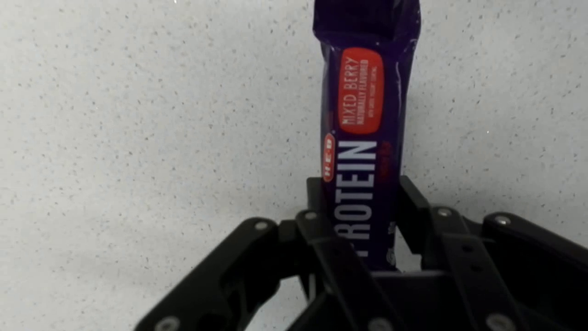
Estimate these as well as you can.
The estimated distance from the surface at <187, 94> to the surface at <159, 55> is 3.7 cm.
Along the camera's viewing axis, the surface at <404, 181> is 15.6 cm out.
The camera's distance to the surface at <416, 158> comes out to 27.3 cm.
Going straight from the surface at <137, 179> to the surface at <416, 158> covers 23.9 cm.
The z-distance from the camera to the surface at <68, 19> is 26.5 cm.
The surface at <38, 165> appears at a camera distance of 29.8 cm.
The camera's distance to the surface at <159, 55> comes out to 26.8 cm.
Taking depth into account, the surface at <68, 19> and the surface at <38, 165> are 12.9 cm apart.
